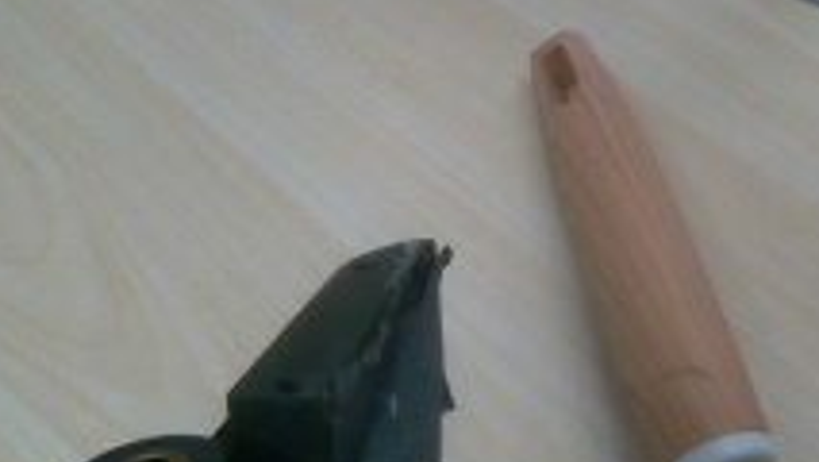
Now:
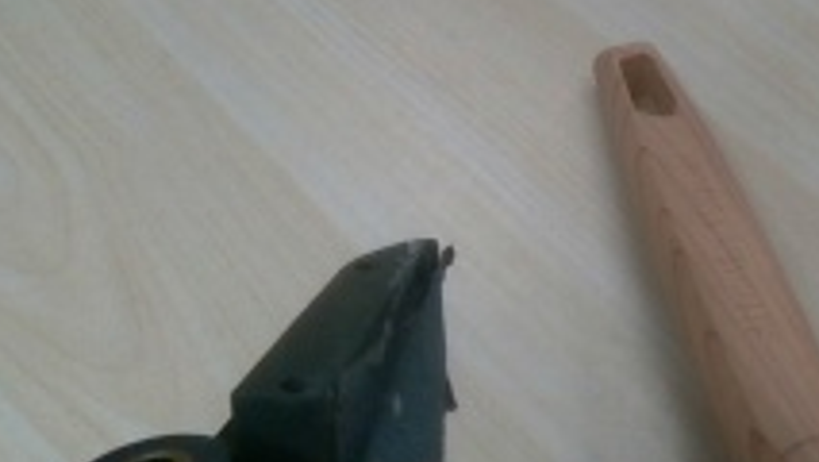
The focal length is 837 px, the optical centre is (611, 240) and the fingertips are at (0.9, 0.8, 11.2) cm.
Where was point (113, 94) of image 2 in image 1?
[89, 104]
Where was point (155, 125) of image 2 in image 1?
[131, 129]
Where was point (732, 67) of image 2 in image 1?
[670, 58]
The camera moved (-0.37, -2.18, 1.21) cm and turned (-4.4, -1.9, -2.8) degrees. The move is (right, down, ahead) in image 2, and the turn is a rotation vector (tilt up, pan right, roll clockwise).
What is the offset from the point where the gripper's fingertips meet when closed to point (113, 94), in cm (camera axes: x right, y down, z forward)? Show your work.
Same point in image 1: (89, 104)
Lens distortion: small
Corrected for the turn = (89, 104) rotated by (4.4, 1.9, 2.8) degrees = (127, 16)
Disparity in y = 16 - 94 = -78 px
Pixels from centre = 16 - 240 = -224 px
Depth = (focal length * move down - pixels from centre * move ahead) / disparity = (837 * (-2.18) - (-224) * 1.21) / (-78) = (-1824.66 - (-271.04)) / (-78) = -1553.62 / (-78) = 19.9 cm
Right of the camera ≈ -12.0 cm
Down from the camera ≈ -3.5 cm
From the fingertips = (right, down, depth) - fingertips = (-12.0, -3.5, 19.9) - (0.9, 0.8, 11.2) = (-12.9, -4.3, 8.7) cm
Between the fingers? no
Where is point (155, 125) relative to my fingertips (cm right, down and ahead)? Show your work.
Same point in image 1: (131, 129)
Lens distortion: small
Corrected for the turn = (131, 129) rotated by (4.4, 1.9, 2.8) degrees = (168, 43)
Disparity in y = 43 - 125 = -82 px
Pixels from centre = 43 - 240 = -197 px
Depth = (focal length * move down - pixels from centre * move ahead) / disparity = (837 * (-2.18) - (-197) * 1.21) / (-82) = (-1824.66 - (-238.37)) / (-82) = -1586.29 / (-82) = 19.3 cm
Right of the camera = (x - centre x) * depth / focal length = (155 - 611) * 19.3 / 837 = -10.5 cm
Down from the camera = (y - centre y) * depth / focal length = (125 - 240) * 19.3 / 837 = -2.7 cm
From the fingertips = (right, down, depth) - fingertips = (-10.5, -2.7, 19.3) - (0.9, 0.8, 11.2) = (-11.4, -3.5, 8.1) cm
Between the fingers? no
